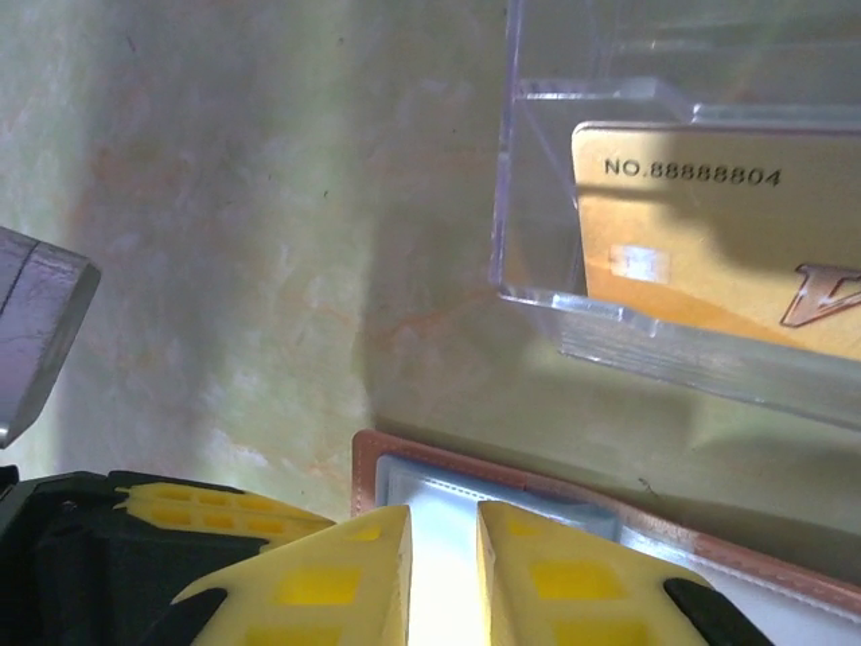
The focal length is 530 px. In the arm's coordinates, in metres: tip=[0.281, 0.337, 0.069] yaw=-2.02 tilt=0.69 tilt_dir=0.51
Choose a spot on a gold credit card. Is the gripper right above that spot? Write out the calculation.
Gold credit card: at (719, 229)
Spot straight below the gripper: (559, 449)
Offset right in the picture ≈ 0.041 m
Offset up in the picture ≈ 0.052 m
Picture right, in the arm's axes = (cos(yaw), sin(yaw)) = (cos(-2.02), sin(-2.02)) = (-0.434, -0.901)
Picture up, in the arm's axes = (-sin(yaw), cos(yaw)) = (0.901, -0.434)
Move = offset right · picture right + offset up · picture up = 0.041 · (-0.434, -0.901) + 0.052 · (0.901, -0.434) = (0.029, -0.060) m
Goal = tip + move = (0.281, 0.337) + (0.029, -0.060) = (0.310, 0.277) m
Length of the move = √(0.029² + (-0.060)²) = 0.067 m
Lined up (within 0.02 m)? 0.067 ≥ 0.02, so no
